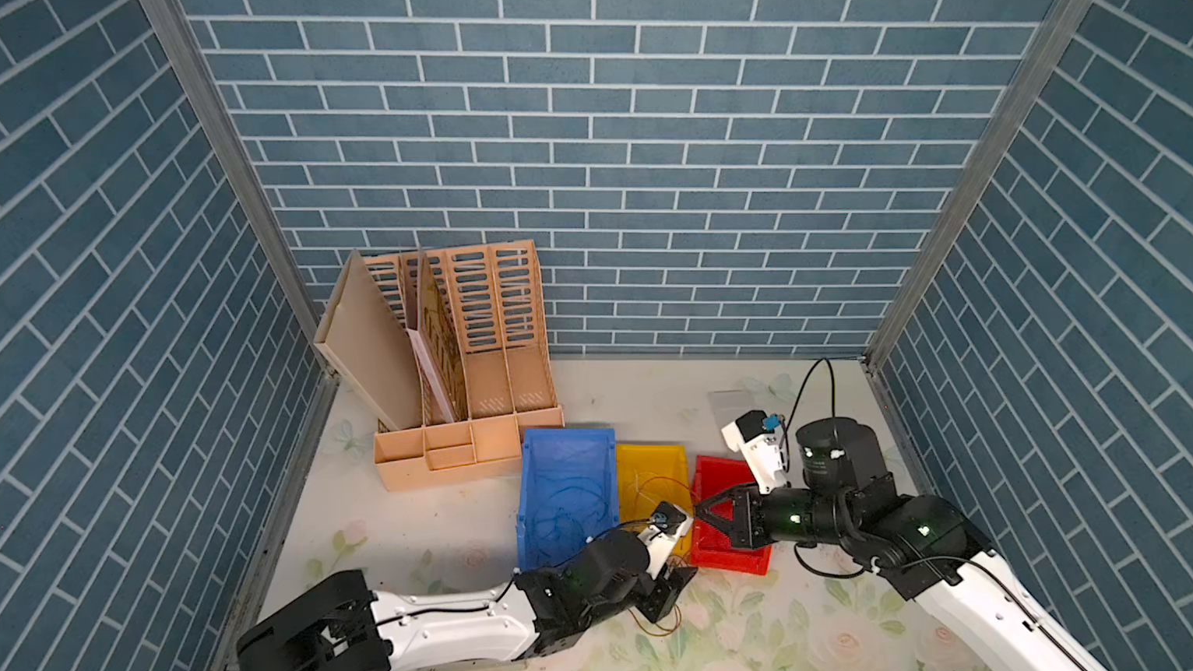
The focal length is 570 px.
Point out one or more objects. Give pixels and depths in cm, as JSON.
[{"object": "peach desk file organizer", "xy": [490, 303], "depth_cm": 111.6}, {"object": "pink framed printed board", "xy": [431, 340], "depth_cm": 90.4}, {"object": "beige folder board", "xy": [360, 327], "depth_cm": 99.0}]
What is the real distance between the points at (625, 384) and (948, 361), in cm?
59.5
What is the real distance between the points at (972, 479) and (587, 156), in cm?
84.9
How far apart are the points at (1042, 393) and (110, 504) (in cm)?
124.0
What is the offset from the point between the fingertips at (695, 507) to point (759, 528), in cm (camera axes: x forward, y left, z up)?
-9.1, -5.0, -0.7
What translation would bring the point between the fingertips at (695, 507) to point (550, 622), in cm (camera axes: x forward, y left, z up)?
-10.7, 17.2, -10.1
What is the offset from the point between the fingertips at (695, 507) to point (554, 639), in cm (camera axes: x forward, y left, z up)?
-10.4, 16.9, -12.0
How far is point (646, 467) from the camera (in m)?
1.026
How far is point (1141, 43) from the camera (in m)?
0.682
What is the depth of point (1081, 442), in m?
0.760
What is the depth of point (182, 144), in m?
0.822
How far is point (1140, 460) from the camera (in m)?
0.682
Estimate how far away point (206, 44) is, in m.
0.805
